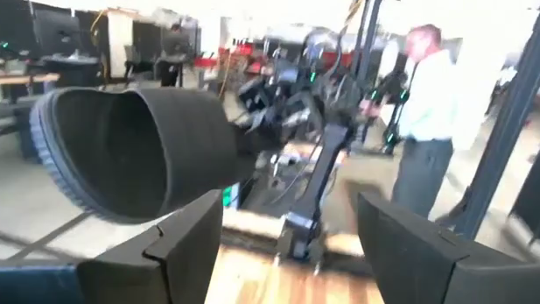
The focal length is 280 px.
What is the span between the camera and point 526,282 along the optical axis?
0.044 m

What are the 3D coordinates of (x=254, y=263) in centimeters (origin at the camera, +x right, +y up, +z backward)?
(-4.4, -30.8, -77.9)

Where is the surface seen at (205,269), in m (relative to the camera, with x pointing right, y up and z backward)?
(-0.019, -0.035, -0.083)

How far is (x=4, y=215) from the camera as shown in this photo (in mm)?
2214

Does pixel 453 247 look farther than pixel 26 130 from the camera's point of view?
No

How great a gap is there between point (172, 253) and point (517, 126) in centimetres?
67.0

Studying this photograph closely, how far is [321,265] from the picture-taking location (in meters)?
0.772

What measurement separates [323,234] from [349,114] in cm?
45.8

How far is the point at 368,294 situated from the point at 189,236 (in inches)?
31.12

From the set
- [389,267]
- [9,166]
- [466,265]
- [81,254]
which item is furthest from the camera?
[9,166]

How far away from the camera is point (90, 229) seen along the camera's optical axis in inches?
86.73

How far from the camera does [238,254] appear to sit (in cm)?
80.8

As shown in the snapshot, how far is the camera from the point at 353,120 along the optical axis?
0.497 meters

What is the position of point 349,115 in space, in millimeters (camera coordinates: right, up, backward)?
(140, 64, -498)

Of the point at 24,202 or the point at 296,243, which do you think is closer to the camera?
the point at 296,243

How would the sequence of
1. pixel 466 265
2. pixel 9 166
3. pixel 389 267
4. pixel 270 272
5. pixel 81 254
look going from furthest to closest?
pixel 9 166 → pixel 81 254 → pixel 270 272 → pixel 389 267 → pixel 466 265

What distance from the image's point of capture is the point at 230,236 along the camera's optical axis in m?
0.860

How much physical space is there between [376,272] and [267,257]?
0.773 m

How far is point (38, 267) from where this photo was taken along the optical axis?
1.31 inches

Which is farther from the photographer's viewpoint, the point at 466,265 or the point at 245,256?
the point at 245,256

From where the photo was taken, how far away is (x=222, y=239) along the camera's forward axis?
0.845 m

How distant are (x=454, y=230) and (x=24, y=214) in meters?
2.943

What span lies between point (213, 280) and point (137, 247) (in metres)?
0.716
